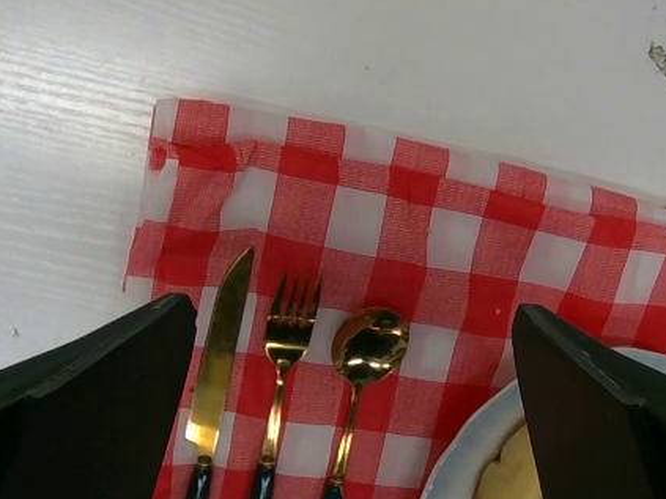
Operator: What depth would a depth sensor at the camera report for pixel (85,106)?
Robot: Approximately 0.287m.
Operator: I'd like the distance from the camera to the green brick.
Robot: I can't find the green brick in this picture.
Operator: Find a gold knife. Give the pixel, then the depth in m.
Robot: (221,362), 0.315m
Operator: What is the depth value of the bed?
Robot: I can't see the bed here.
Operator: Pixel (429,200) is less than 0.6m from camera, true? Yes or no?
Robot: Yes.
